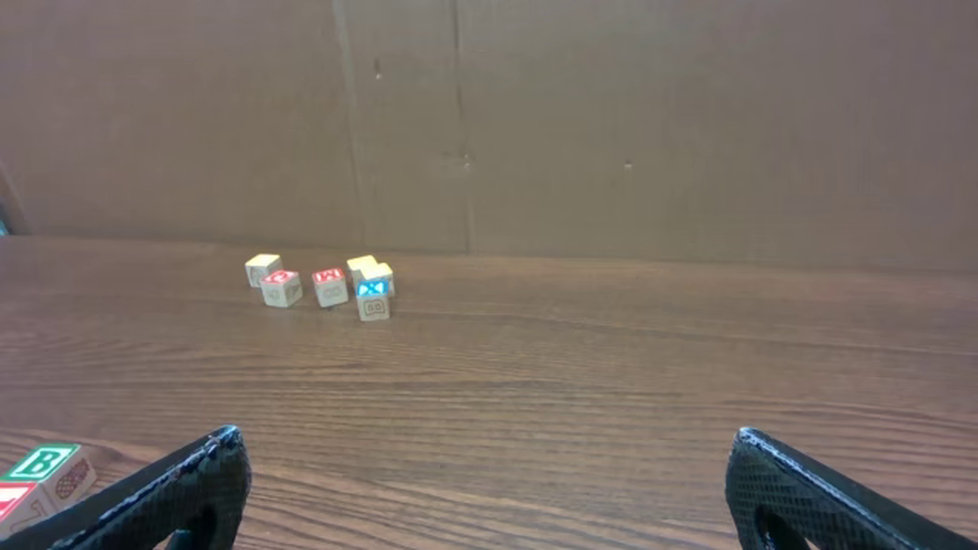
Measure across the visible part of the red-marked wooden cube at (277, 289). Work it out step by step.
True span ≈ 4.0 cm
Edges: (262, 294), (299, 284)
Span in pixels = √((299 − 262)² + (294 − 284)²) = 38 px
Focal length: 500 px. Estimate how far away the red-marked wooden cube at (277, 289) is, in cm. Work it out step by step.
Depth = focal length × true span / span in pixels = 500 × 4.0 / 38 = 52.6 cm
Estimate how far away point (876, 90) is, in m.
0.492
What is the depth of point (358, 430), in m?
0.368
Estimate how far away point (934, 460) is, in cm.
31.7
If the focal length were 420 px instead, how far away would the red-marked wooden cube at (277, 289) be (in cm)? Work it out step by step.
Depth = focal length × true span / span in pixels = 420 × 4.0 / 38 = 44.2 cm
